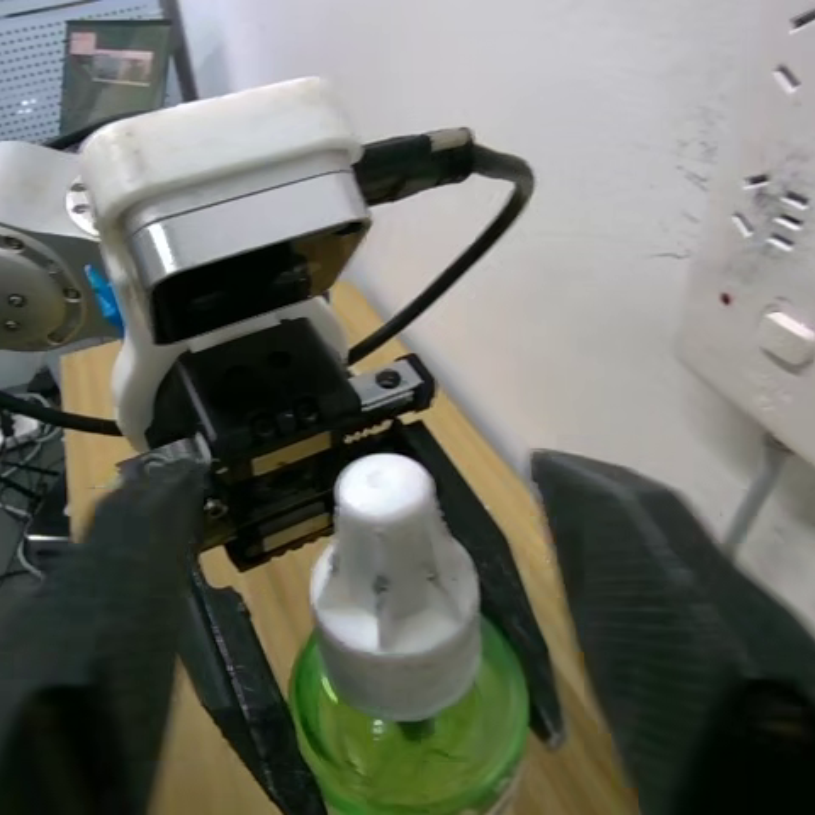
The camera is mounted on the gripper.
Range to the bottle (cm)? 10 centimetres
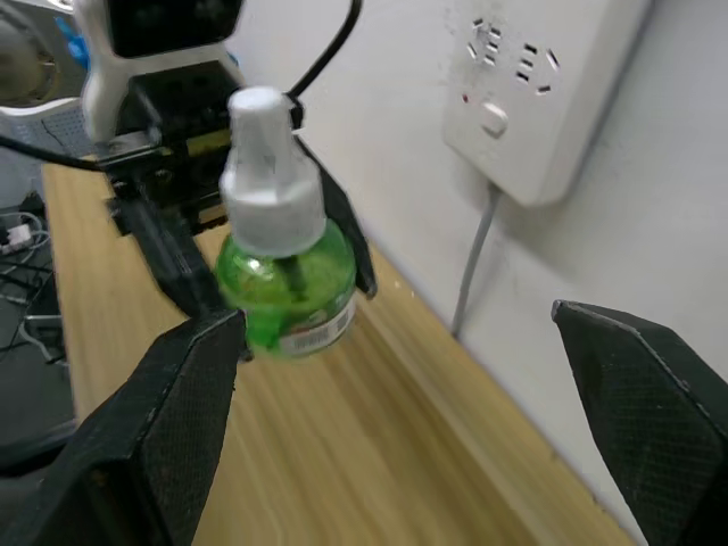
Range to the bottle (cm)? 12 centimetres
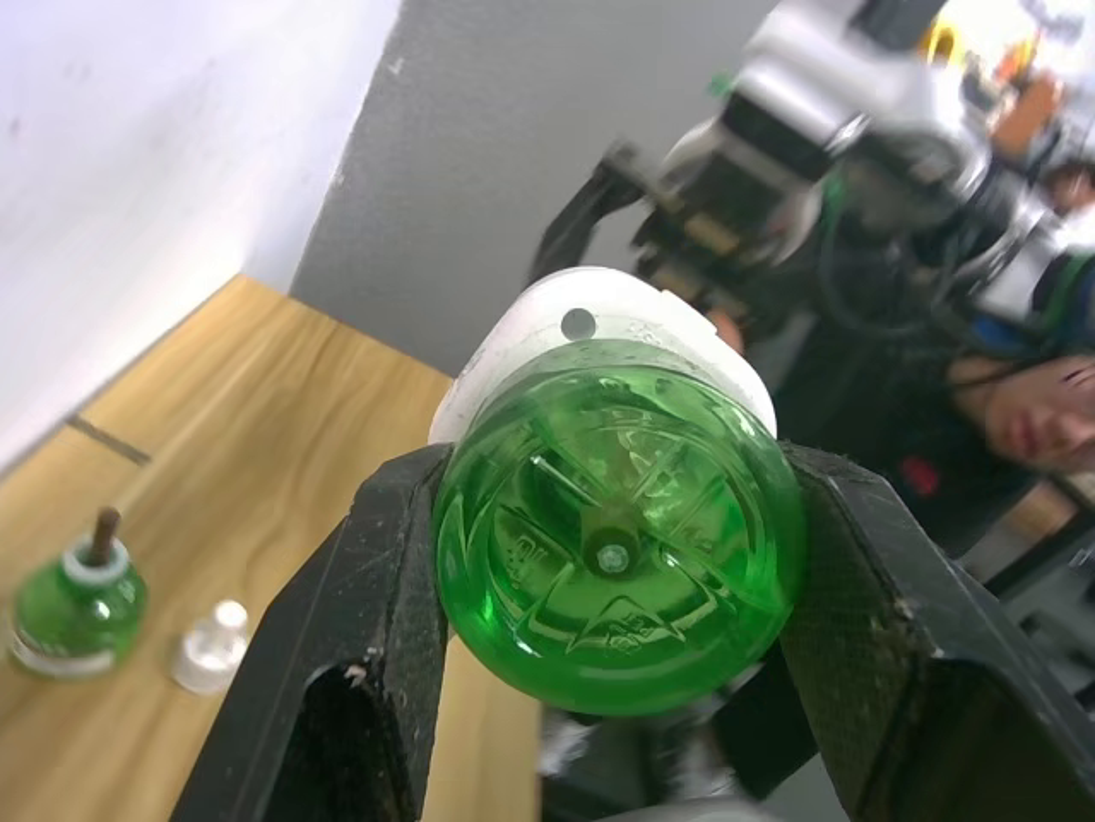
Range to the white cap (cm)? 29 centimetres
